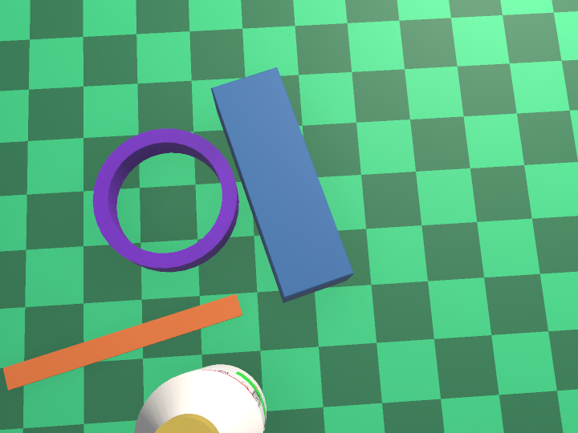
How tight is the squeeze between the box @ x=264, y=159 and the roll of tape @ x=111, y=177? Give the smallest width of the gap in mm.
Roughly 4 millimeters
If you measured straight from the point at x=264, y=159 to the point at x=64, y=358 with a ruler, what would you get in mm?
Roughly 187 millimeters
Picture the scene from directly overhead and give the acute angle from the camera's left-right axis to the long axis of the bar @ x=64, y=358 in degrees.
Roughly 18°
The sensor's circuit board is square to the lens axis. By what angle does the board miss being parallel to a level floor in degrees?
Roughly 12°
